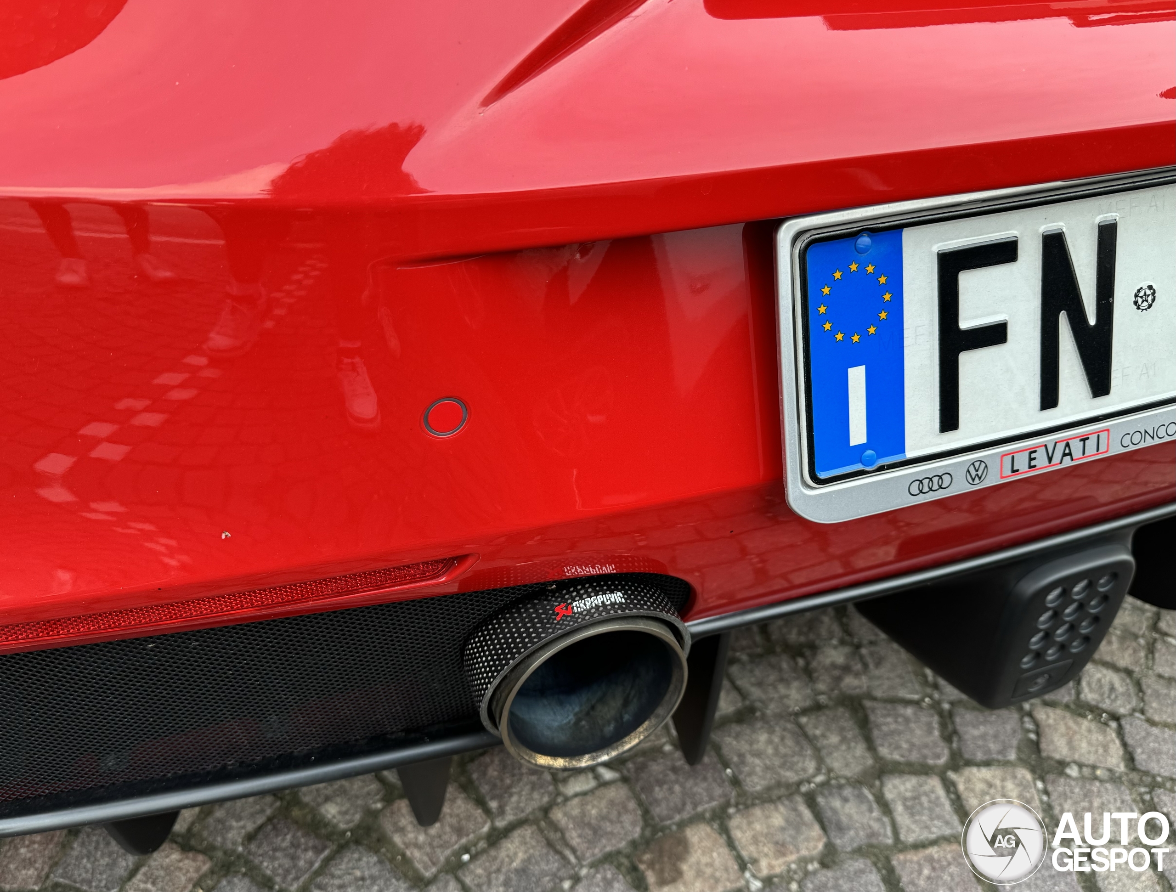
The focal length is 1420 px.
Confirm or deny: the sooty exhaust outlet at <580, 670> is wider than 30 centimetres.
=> No.
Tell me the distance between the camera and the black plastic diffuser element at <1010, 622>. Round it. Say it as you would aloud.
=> Eighty-one centimetres.
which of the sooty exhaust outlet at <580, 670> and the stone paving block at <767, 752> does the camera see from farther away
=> The stone paving block.
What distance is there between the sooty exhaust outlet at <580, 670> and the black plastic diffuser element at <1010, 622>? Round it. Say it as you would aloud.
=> Twenty-five centimetres.
